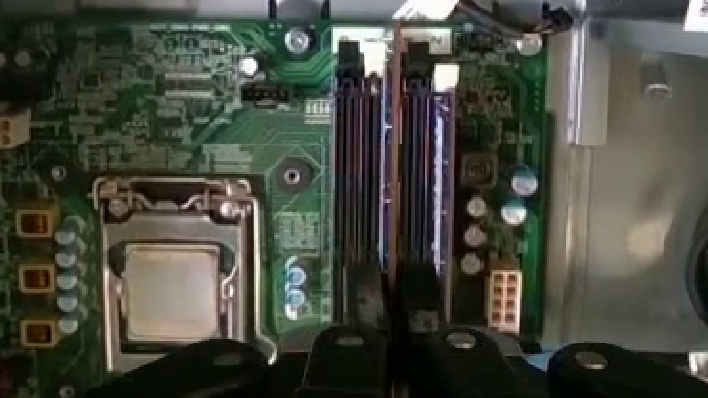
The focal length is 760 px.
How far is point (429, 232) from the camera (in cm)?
22.6
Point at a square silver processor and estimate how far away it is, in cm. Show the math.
Position in the image: (171, 282)
Edges: (123, 293), (221, 293)
Span in pixels = 221 - 123 = 98 px
True span ≈ 3.1 cm
Distance from the camera = focal length · true span / span in pixels = 760 · 3.1 / 98 = 24.0 cm
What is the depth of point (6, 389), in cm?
25.1
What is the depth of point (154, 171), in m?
0.242
